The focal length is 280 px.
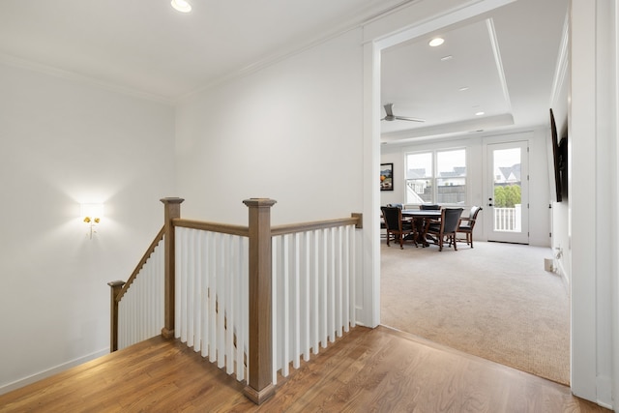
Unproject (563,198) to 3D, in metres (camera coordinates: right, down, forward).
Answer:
(3.10, -0.09, 3.40)

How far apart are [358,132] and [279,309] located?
1.58 meters

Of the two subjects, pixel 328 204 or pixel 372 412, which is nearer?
pixel 372 412

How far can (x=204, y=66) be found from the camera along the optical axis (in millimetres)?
3406

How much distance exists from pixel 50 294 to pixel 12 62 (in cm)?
275

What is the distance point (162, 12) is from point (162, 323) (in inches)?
105

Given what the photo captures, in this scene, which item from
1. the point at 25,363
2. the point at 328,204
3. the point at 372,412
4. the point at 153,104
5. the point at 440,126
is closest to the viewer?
the point at 372,412

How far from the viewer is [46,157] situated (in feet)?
11.3

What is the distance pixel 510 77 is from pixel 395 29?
105 inches

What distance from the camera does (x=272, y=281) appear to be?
1611 millimetres

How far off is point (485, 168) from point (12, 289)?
8649 mm

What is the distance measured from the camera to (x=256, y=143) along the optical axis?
332 centimetres

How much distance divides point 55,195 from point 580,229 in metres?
5.08

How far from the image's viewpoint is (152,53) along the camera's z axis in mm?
3105

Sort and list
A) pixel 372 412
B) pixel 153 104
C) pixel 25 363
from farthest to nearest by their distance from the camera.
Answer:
pixel 153 104, pixel 25 363, pixel 372 412

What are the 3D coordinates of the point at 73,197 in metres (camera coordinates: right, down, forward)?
(-3.10, -0.11, 3.66)

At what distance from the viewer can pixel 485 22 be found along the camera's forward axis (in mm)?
2697

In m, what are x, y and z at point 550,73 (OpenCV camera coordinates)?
(3.15, -1.73, 3.63)

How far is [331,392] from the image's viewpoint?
154 centimetres

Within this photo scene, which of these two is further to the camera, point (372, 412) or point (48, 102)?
point (48, 102)

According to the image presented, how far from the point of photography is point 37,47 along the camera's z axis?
2980 mm

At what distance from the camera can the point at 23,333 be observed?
127 inches
